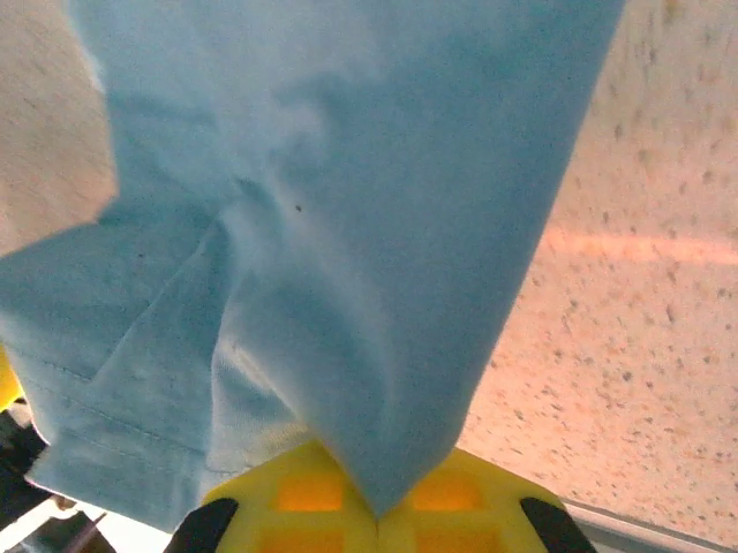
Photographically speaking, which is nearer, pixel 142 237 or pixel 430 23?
pixel 430 23

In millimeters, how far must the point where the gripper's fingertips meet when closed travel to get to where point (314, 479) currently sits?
25

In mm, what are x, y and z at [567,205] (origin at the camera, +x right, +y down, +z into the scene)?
(59, -23, 136)

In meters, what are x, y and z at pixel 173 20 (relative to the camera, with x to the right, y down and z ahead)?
(-0.073, -0.096, 0.165)

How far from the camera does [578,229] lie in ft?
0.453

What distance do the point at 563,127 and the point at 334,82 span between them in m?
0.072

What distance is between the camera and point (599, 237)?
136 millimetres

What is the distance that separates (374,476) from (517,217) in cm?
9.3

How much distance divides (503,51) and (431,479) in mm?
109

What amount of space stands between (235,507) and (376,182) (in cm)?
10.9

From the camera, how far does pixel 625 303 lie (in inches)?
5.65

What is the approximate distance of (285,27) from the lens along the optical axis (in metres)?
0.146

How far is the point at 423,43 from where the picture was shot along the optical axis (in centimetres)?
12.9

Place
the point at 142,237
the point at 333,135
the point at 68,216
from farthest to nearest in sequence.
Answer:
the point at 68,216, the point at 142,237, the point at 333,135

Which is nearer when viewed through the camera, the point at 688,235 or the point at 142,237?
the point at 688,235

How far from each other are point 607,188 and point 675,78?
0.101 ft

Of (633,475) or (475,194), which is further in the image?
(633,475)

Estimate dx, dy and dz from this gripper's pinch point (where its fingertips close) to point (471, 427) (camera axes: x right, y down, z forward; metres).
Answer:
(0.045, 0.033, 0.116)

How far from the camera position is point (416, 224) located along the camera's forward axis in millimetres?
140

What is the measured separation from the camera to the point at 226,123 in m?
0.177

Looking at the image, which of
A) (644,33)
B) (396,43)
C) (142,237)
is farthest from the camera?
(142,237)

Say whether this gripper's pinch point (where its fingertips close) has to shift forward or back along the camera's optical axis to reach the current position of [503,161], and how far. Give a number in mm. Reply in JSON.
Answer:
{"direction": "forward", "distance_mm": 39}

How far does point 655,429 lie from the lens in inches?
6.42

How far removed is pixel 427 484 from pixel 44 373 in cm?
14.6

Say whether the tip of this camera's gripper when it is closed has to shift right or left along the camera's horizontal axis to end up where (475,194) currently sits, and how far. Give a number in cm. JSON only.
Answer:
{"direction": "right", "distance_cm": 3.0}

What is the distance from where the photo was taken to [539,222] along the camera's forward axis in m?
0.137

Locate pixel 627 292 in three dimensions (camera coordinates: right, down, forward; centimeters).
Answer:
(8.1, 0.3, 14.1)
